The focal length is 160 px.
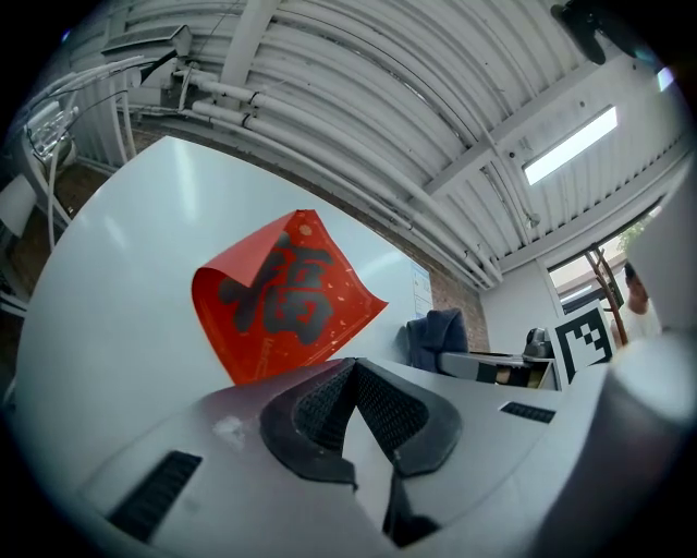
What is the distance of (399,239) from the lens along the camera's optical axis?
152.8 cm

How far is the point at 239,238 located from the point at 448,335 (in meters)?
0.250

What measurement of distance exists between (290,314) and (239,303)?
0.041 meters

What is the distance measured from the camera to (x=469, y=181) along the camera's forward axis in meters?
1.289

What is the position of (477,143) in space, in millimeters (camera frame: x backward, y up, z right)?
(-944, 1125, 1038)

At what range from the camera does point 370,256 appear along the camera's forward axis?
0.750ft

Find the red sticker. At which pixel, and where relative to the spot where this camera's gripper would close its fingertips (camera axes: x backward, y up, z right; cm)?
(281,296), offset (-2.1, 3.8, -6.7)

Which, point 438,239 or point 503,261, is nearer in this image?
point 438,239

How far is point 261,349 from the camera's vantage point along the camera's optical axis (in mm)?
108

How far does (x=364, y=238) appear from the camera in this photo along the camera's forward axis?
0.235 m

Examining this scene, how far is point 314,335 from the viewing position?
0.135 metres

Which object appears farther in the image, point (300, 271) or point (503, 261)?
point (503, 261)

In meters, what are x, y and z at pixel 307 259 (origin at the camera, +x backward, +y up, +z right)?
(-0.160, 0.018, -0.045)

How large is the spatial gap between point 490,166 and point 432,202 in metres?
0.776

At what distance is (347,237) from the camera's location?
0.216 meters

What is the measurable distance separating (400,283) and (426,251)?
1.693m

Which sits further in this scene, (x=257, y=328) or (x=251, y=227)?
(x=251, y=227)

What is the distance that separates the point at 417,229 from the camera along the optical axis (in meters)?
1.473
